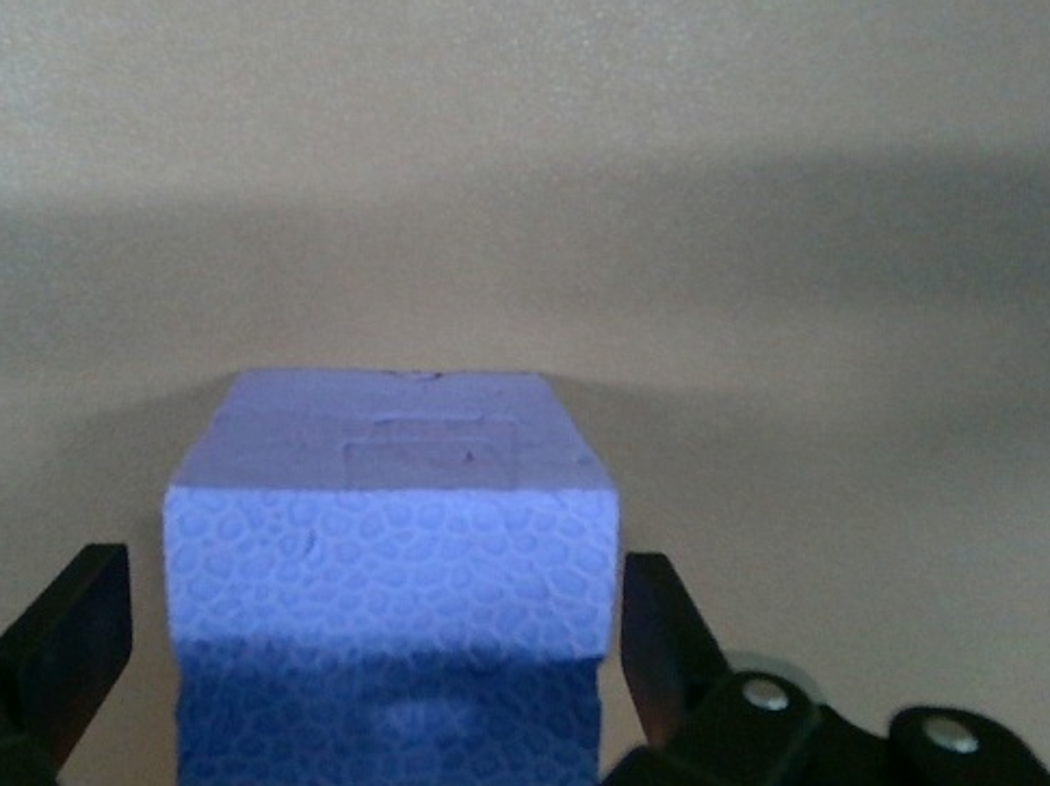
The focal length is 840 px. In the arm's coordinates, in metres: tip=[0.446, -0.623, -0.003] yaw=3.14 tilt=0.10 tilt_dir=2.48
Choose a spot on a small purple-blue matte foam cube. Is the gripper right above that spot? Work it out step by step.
Small purple-blue matte foam cube: at (390, 561)
Spot straight below the gripper: (378, 581)
Offset right in the image: about 0.003 m
Offset up in the image: about 0.034 m
Image right, in the arm's axes = (cos(yaw), sin(yaw)) = (cos(3.14), sin(3.14)) = (-1.000, 0.002)
Image up, in the arm's axes = (-sin(yaw), cos(yaw)) = (-0.002, -1.000)
Move = offset right * image right + offset up * image up = 0.003 * (-1.000, 0.002) + 0.034 * (-0.002, -1.000) = (-0.003, -0.034) m
Target = tip + move = (0.446, -0.623) + (-0.003, -0.034) = (0.443, -0.657) m
Length of the move = sqrt((-0.003)^2 + (-0.034)^2) = 0.034 m
Lined up (within 0.02 m)? 0.034 >= 0.02, so no
